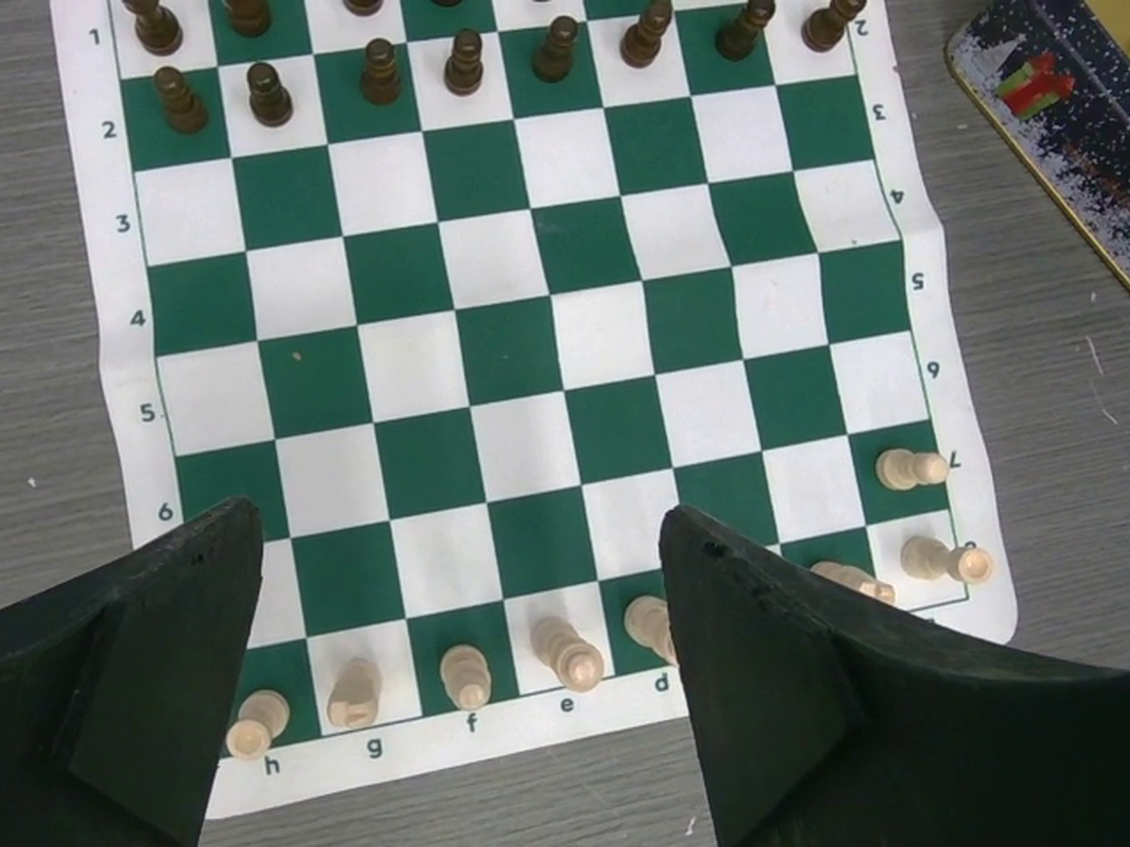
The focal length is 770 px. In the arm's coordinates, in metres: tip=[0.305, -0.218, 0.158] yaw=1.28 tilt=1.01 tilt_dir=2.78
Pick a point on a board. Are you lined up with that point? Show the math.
Board: at (530, 309)
Where the gripper would land if lowered straight down: (424, 524)
Error right in the picture ≈ 0.040 m
Error up in the picture ≈ 0.083 m
Picture right, in the arm's axes = (cos(yaw), sin(yaw)) = (cos(1.28), sin(1.28)) = (0.287, 0.958)
Picture up, in the arm's axes = (-sin(yaw), cos(yaw)) = (-0.958, 0.287)
Move = error right * picture right + error up * picture up = 0.040 * (0.287, 0.958) + 0.083 * (-0.958, 0.287) = (-0.068, 0.062) m
New position = tip + move = (0.305, -0.218) + (-0.068, 0.062) = (0.237, -0.156) m
Distance to move = sqrt((-0.068)^2 + 0.062^2) = 0.092 m
Lined up (within 0.02 m)? 0.092 >= 0.02, so no
